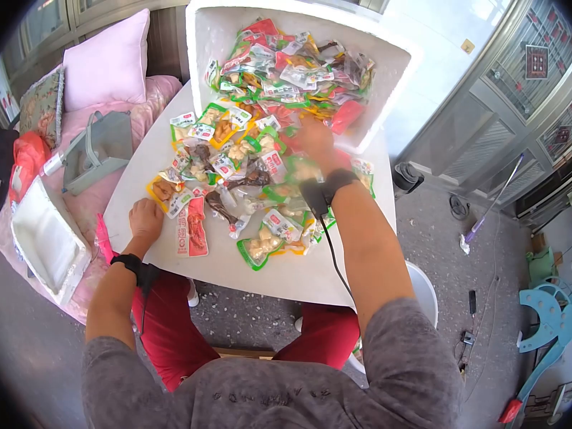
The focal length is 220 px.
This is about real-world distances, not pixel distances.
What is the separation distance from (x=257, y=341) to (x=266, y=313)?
0.126 m

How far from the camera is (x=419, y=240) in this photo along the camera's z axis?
1108 millimetres

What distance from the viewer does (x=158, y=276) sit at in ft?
1.417

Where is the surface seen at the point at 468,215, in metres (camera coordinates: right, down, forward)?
(1.451, 0.003, 1.295)

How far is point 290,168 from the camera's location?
1.723 feet

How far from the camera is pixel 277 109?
0.577 metres

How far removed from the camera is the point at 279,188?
19.53 inches

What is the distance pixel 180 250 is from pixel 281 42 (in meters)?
0.722

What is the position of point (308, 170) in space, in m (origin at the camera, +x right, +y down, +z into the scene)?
(0.054, -0.105, 0.520)

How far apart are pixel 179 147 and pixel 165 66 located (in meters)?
0.624

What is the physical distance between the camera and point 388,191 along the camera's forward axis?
23.94 inches

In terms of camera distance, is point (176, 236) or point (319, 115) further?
point (319, 115)

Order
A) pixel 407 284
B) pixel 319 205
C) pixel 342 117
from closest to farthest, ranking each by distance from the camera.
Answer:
pixel 407 284 < pixel 319 205 < pixel 342 117

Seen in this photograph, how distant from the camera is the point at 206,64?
18.14 inches

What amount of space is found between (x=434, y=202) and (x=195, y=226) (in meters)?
1.481

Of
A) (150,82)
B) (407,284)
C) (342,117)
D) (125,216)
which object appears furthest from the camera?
(150,82)

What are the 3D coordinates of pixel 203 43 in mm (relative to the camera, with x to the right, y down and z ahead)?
(-210, -424, 390)

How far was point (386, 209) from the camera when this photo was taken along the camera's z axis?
583 mm

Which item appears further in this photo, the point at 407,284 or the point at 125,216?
the point at 125,216

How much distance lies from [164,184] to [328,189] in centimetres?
40.0

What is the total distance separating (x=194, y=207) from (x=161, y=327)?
28.7 centimetres

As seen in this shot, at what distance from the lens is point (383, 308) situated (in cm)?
20.8

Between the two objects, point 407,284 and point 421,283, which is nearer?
point 407,284
